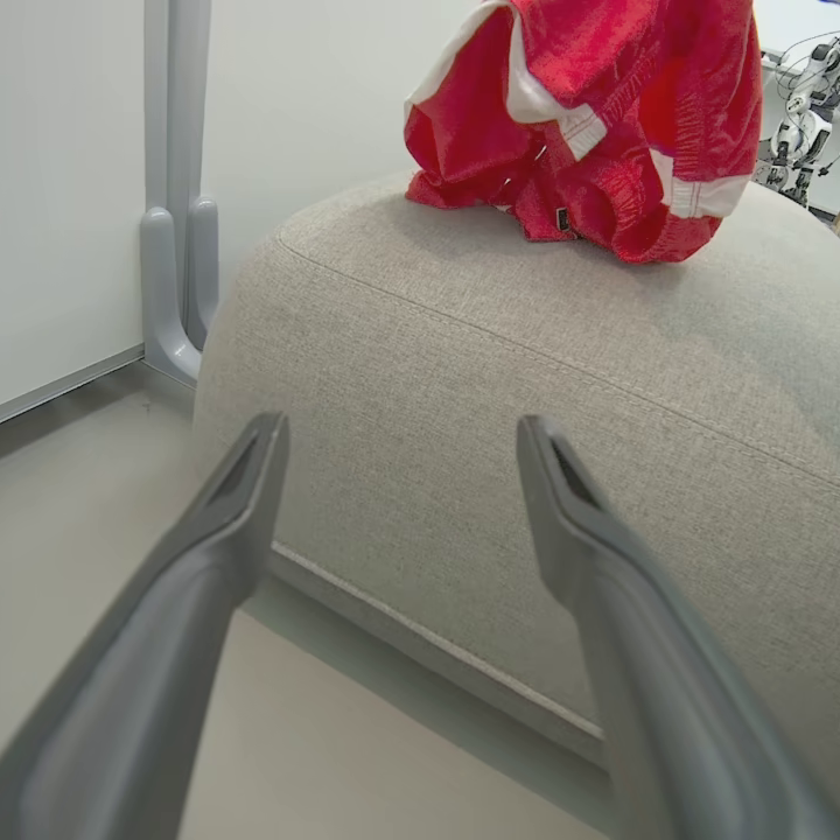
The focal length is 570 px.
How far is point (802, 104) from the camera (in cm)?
227.0
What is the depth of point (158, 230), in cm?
58.6
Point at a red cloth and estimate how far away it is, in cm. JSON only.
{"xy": [585, 112], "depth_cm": 31.3}
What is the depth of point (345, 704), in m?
0.451
